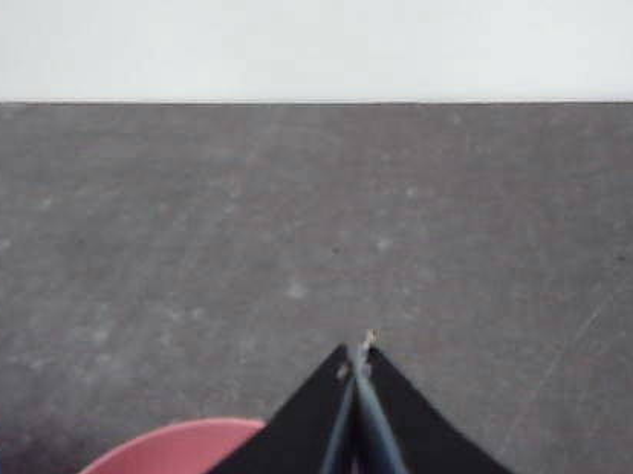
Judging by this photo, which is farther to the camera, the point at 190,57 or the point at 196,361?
the point at 190,57

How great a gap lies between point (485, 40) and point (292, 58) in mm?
217

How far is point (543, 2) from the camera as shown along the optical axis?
0.706 meters

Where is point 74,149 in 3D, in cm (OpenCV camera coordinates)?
(-25.9, -9.5, 75.8)

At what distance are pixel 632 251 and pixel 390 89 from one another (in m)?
0.356

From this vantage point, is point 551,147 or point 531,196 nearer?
point 531,196

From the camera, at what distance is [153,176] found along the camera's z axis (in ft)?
2.285

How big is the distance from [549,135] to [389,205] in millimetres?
206

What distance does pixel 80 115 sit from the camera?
0.828m

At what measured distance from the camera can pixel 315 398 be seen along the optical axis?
10.5cm

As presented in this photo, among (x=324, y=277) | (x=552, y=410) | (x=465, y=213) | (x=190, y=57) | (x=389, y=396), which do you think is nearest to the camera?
(x=389, y=396)

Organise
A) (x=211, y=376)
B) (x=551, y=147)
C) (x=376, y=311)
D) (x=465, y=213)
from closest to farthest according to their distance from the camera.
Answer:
(x=211, y=376)
(x=376, y=311)
(x=465, y=213)
(x=551, y=147)

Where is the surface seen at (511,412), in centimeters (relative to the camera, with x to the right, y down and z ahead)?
(12.0, 10.8, 42.0)

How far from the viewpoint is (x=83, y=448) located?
0.431 metres

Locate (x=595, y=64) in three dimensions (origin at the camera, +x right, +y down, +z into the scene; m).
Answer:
(0.304, -0.188, 0.736)

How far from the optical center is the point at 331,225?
60.0 centimetres

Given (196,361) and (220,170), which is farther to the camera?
(220,170)

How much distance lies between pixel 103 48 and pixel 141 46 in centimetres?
4.6

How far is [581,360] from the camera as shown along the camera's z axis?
447 millimetres

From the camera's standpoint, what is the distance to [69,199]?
67.3 cm

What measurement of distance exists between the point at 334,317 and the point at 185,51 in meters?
0.438

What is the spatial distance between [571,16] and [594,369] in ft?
1.397

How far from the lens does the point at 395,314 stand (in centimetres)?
50.0
